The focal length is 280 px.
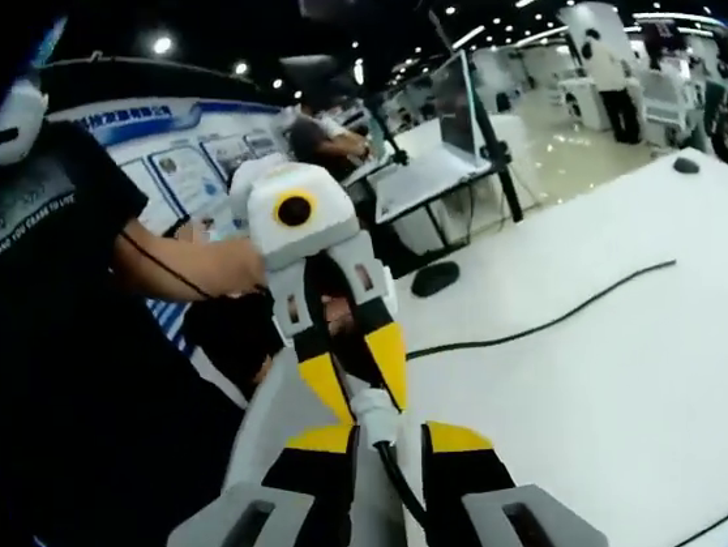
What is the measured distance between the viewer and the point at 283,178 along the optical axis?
168 mm

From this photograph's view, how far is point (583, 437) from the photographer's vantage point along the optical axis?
179 mm

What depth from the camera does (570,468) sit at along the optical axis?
16.4 centimetres

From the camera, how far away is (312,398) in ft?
1.06

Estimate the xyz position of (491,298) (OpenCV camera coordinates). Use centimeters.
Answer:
(21.0, 3.9, 42.2)

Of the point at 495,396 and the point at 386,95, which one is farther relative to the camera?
the point at 386,95

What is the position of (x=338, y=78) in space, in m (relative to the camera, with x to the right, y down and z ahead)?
(-0.145, -1.010, 1.169)

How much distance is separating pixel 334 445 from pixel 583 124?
15.169ft

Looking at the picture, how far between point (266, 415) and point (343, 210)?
9.71 inches

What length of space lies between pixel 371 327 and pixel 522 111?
570.4cm

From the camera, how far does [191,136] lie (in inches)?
72.54

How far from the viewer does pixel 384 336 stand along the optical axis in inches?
6.13

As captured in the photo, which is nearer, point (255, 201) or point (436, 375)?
point (255, 201)

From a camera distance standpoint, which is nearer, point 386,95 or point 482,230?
point 482,230

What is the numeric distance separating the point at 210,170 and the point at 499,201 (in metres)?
2.42

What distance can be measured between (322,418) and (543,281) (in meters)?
0.39

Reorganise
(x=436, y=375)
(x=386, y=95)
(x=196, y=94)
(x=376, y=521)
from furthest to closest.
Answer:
(x=386, y=95)
(x=196, y=94)
(x=436, y=375)
(x=376, y=521)

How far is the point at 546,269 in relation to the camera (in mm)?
398

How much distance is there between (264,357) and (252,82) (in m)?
3.88

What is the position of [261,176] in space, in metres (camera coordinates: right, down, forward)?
(-0.074, -0.071, 0.182)

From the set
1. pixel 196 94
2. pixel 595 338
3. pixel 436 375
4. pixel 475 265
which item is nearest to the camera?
pixel 595 338

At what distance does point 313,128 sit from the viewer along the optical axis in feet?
5.63

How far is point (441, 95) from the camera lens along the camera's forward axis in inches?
24.21
